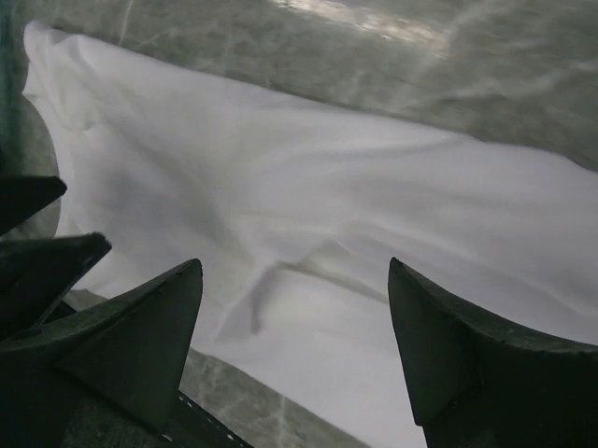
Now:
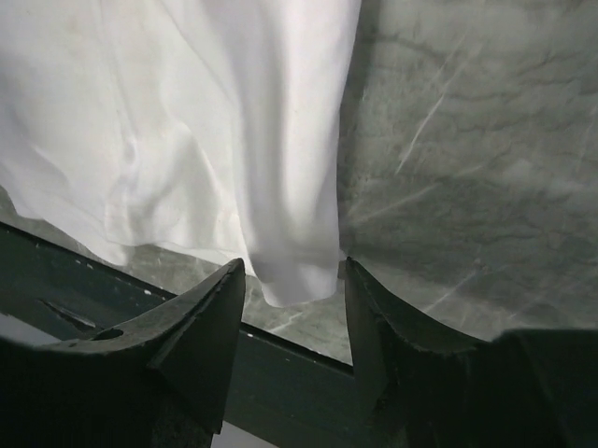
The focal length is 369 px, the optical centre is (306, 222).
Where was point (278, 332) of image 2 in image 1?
out of view
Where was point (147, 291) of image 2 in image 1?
[229, 436]
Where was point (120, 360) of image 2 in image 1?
on the gripper
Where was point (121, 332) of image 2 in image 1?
on the gripper
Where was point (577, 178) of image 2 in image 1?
out of view
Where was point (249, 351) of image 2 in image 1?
out of view
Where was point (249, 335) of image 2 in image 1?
out of view
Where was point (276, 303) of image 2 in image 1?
out of view
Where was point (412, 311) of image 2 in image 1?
on the gripper
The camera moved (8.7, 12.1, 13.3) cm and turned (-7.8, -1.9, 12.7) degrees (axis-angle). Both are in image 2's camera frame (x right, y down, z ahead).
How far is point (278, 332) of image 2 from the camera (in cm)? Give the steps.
Match in image 1: out of view, so can't triangulate
Estimated depth ≈ 21.5 cm
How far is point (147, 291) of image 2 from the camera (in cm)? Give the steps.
Match in image 1: (229, 436)
Lens distortion: small
With the camera's turn undone = (229, 436) rotated by (7.8, 1.9, -12.7) degrees = (286, 382)
Parallax in x = 286 - 147 = 139 px
Pixels from centre = 286 - 306 = -20 px
Depth = (focal length · move right - pixels from centre · move ahead) / parallax = (369 · 8.7 - (-20) · 13.3) / 139 = (3210.3 - (-266)) / 139 = 3476.3 / 139 = 25.0 cm
